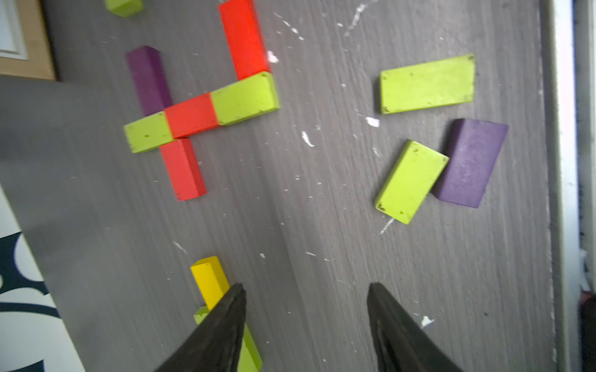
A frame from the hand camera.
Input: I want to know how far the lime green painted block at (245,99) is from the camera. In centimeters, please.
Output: The lime green painted block at (245,99) sits about 18.8 centimeters away.
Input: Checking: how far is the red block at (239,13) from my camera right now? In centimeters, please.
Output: Depth: 17.5 centimeters.
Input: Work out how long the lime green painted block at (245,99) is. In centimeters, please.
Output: Approximately 6.2 centimeters.
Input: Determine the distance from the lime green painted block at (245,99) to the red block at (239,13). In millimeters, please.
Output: Close to 65 millimeters.
